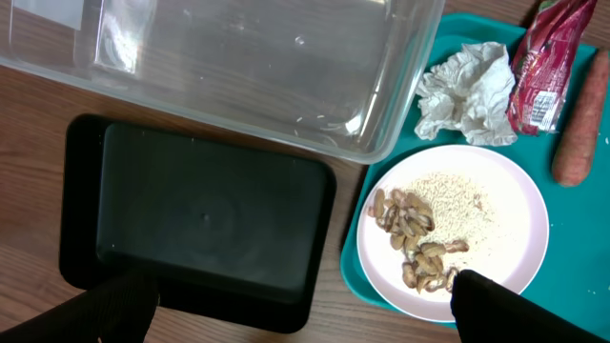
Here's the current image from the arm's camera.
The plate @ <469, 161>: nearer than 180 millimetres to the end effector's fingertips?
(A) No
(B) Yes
(A) No
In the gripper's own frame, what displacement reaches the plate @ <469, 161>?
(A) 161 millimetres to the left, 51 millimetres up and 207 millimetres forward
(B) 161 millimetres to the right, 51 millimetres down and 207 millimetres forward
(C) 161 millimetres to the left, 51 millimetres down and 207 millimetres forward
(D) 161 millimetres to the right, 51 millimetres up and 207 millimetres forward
(B) 161 millimetres to the right, 51 millimetres down and 207 millimetres forward
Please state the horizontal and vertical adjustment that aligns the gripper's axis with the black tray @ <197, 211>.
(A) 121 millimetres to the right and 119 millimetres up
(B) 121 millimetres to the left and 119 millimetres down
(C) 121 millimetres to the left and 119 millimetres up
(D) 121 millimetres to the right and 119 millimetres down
(B) 121 millimetres to the left and 119 millimetres down
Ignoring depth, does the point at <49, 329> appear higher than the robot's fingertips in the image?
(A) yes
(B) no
(B) no
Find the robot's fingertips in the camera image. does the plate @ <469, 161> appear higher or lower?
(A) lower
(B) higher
(B) higher
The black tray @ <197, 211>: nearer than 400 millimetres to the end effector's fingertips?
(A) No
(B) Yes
(B) Yes
